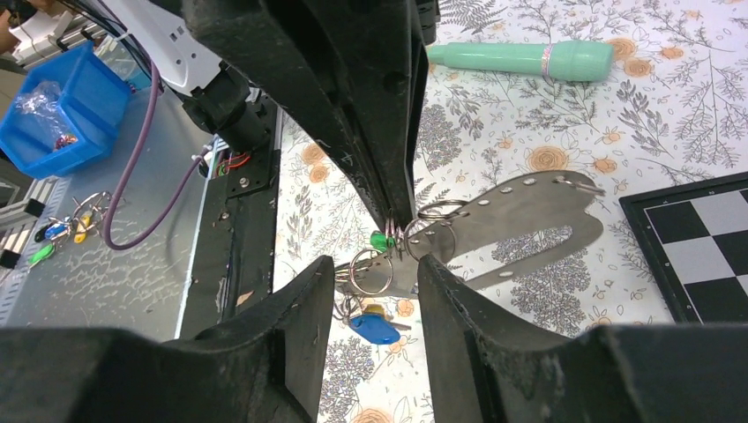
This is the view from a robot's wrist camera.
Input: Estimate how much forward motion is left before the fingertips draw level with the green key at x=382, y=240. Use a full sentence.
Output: Measured along the approach axis, the fingertips are short of the green key at x=382, y=240 by 23 mm.
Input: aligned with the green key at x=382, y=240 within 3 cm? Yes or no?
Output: Yes
